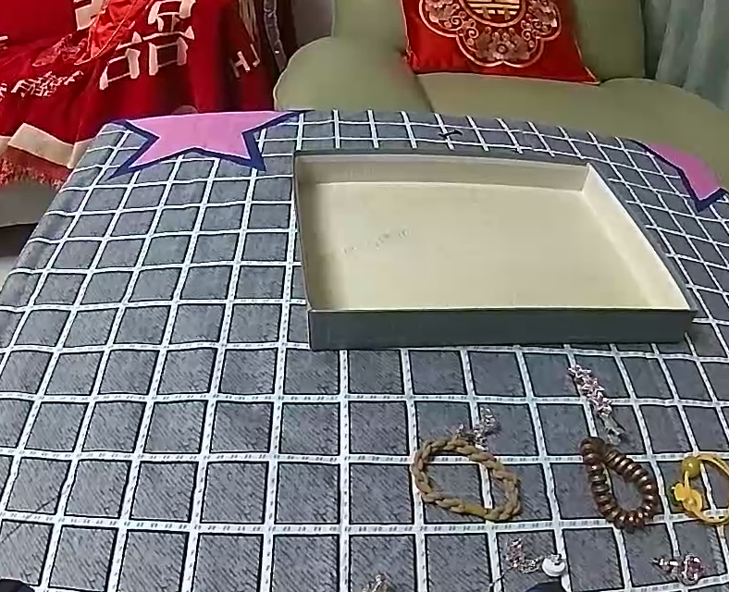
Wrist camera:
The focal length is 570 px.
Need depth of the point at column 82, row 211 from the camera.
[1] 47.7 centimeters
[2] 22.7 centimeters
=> 1
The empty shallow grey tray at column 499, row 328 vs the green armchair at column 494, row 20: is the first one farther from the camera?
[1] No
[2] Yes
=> 1
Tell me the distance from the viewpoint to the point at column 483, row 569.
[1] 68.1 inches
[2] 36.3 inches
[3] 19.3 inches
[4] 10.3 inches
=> 4
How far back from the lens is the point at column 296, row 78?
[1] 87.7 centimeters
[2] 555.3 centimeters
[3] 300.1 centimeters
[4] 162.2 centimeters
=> 1
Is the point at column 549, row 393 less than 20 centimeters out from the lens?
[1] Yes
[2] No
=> 2
